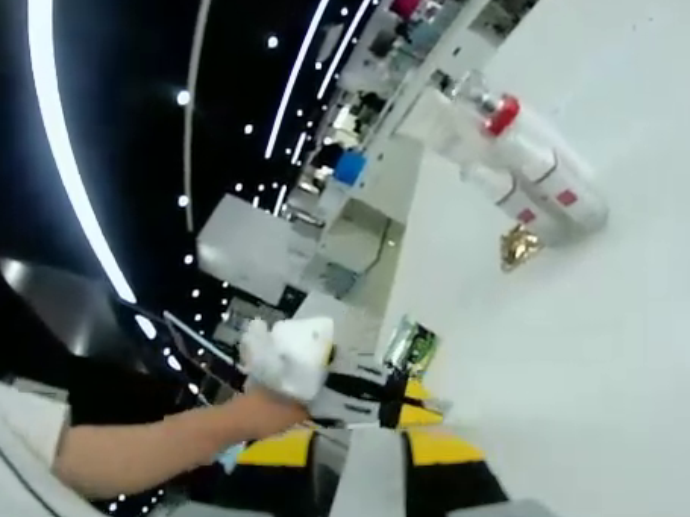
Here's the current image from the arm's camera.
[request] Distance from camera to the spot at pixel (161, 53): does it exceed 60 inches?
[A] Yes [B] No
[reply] A
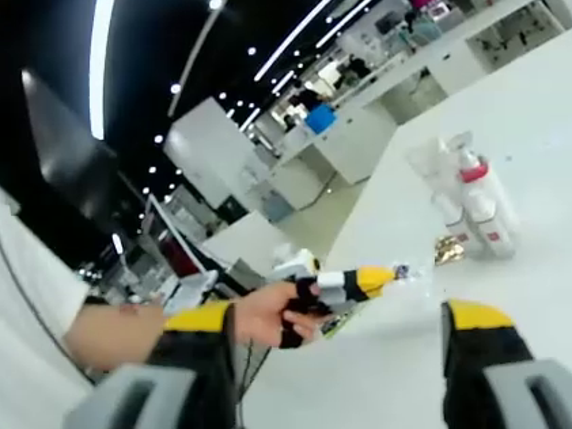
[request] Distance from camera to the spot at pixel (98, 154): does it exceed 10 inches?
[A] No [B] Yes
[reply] B
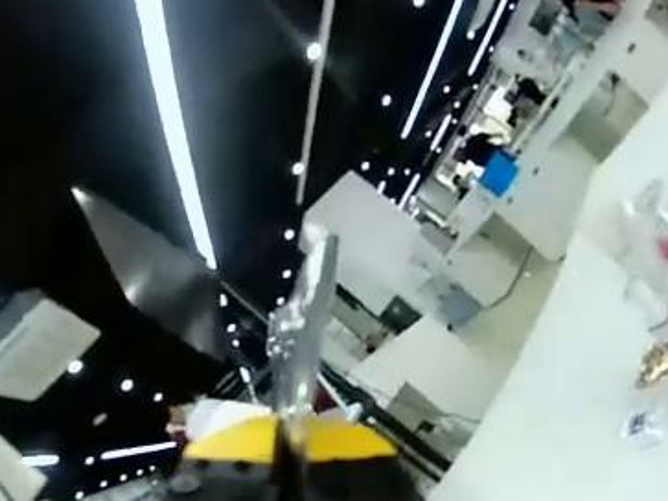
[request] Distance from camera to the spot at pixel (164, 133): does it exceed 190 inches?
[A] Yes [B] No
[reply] B
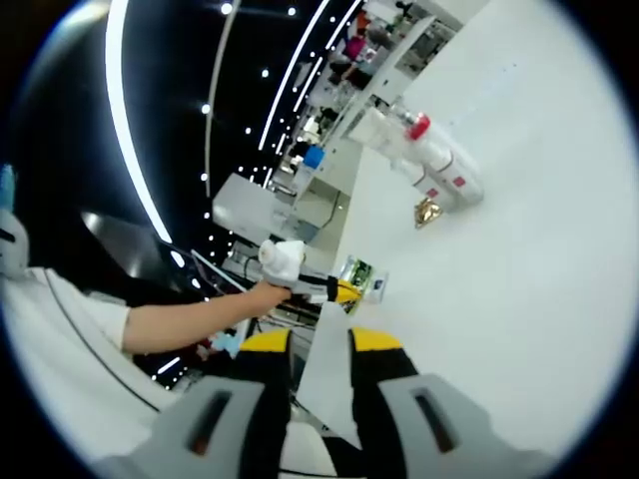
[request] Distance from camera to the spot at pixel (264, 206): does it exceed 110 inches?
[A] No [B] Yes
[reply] B
